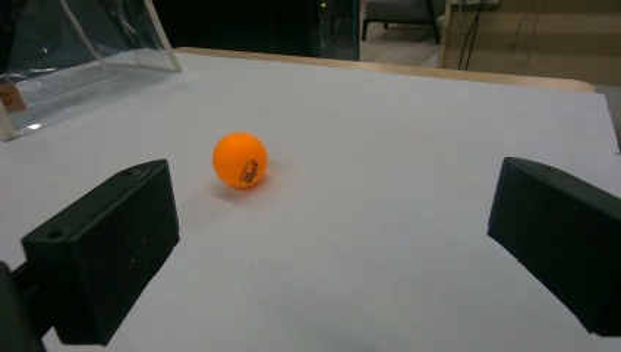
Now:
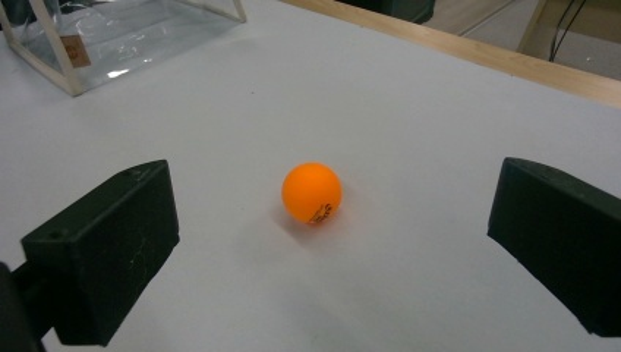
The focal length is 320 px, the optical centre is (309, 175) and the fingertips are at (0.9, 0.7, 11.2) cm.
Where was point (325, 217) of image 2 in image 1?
[254, 176]
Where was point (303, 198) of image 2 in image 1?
[230, 158]
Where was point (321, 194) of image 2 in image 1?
[246, 152]
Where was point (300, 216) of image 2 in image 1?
[230, 178]
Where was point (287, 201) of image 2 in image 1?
[217, 167]
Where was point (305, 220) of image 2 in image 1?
[235, 181]
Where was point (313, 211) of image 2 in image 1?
[241, 168]
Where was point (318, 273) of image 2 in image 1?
[253, 222]
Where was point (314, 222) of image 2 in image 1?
[244, 182]
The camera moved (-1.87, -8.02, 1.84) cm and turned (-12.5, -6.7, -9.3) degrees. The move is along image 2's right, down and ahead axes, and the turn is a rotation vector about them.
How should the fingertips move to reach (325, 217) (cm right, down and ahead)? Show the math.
In image 1: (254, 176)
Lens distortion: small
Corrected for the turn = (254, 176) rotated by (12.5, 6.7, 9.3) degrees = (297, 100)
Shift in y = 100 - 217 = -117 px
Pixels from centre = 100 - 175 = -75 px
Depth = (focal length * move down - pixels from centre * move ahead) / shift = (320 * (-8.02) - (-75) * 1.84) / (-117) = (-2566.4 - (-138)) / (-117) = -2428.4 / (-117) = 20.8 cm
Right of the camera = (x - centre x) * depth / focal length = (325 - 309) * 20.8 / 320 = 1.0 cm
Down from the camera = (y - centre y) * depth / focal length = (217 - 175) * 20.8 / 320 = 2.7 cm
From the fingertips = (right, down, depth) - fingertips = (1.0, 2.7, 20.8) - (0.9, 0.7, 11.2) = (0.1, 2.0, 9.6) cm
If I closed now, would that point be between the fingertips? no
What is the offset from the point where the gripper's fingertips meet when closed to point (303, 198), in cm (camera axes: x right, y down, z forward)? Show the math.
In image 1: (230, 158)
Lens distortion: small
Corrected for the turn = (230, 158) rotated by (12.5, 6.7, 9.3) degrees = (276, 77)
Shift in y = 77 - 198 = -121 px
Pixels from centre = 77 - 175 = -98 px
Depth = (focal length * move down - pixels from centre * move ahead) / shift = (320 * (-8.02) - (-98) * 1.84) / (-121) = (-2566.4 - (-180.32)) / (-121) = -2386.08 / (-121) = 19.7 cm
Right of the camera = (x - centre x) * depth / focal length = (303 - 309) * 19.7 / 320 = -0.4 cm
Down from the camera = (y - centre y) * depth / focal length = (198 - 175) * 19.7 / 320 = 1.4 cm
From the fingertips = (right, down, depth) - fingertips = (-0.4, 1.4, 19.7) - (0.9, 0.7, 11.2) = (-1.3, 0.7, 8.5) cm
If I closed now, would that point be between the fingertips? no
